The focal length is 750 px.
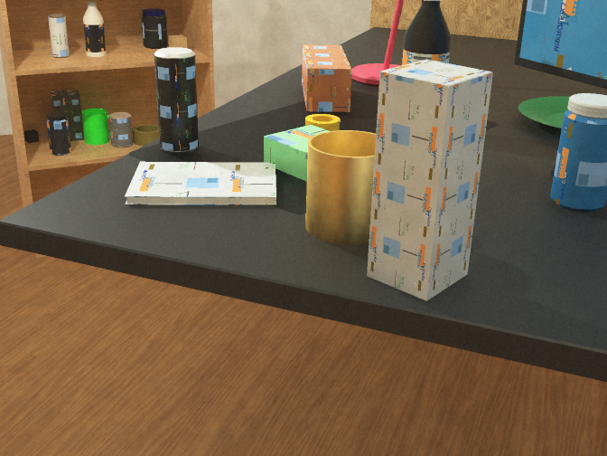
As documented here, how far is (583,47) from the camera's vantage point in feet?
3.25

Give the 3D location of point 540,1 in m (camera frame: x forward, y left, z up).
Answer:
(1.035, -0.327, 0.312)

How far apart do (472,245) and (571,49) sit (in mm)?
386

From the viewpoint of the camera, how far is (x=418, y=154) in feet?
2.08

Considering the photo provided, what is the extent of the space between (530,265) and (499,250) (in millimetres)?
41

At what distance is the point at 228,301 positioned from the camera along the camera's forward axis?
7.658 feet

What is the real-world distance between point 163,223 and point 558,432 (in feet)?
4.40

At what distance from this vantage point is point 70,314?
88.48 inches

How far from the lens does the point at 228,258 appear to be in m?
0.75

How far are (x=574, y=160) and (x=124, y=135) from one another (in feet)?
6.60

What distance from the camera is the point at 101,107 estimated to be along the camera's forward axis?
2.78 meters

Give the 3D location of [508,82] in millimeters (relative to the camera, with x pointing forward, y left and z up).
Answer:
(1454, -398, 281)

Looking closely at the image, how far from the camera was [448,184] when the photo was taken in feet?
2.11

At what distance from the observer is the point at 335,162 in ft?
2.45

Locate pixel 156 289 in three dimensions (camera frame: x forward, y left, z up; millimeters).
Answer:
(2397, 464, -193)

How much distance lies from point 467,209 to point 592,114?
0.25m

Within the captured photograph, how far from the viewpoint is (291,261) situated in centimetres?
74.3
